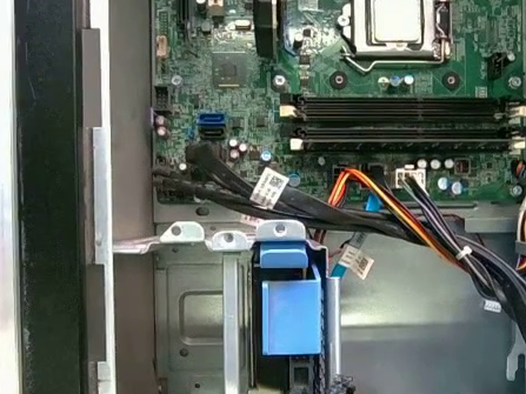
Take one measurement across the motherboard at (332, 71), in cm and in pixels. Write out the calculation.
Actual span ~ 24.3 cm
Edge pixels: (154, 71), (523, 71)
Span in pixels = 523 - 154 = 369 px
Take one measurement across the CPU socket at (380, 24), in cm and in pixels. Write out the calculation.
Actual span ~ 7.4 cm
Edge pixels: (339, 26), (450, 23)
Span in pixels = sqrt((450 - 339)**2 + (26 - 23)**2) = 111 px
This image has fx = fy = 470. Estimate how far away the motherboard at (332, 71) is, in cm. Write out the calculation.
Depth = focal length * actual span / span in pixels = 470 * 24.3 / 369 = 31.0 cm
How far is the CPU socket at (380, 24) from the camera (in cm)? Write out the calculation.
Depth = focal length * actual span / span in pixels = 470 * 7.4 / 111 = 31.3 cm
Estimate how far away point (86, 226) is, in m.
0.146
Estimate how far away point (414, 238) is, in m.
0.257
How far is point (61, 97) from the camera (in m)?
0.142
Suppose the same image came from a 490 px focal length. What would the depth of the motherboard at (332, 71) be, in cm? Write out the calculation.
Depth = focal length * actual span / span in pixels = 490 * 24.3 / 369 = 32.3 cm
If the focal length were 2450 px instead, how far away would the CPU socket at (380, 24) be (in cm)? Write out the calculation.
Depth = focal length * actual span / span in pixels = 2450 * 7.4 / 111 = 163.3 cm
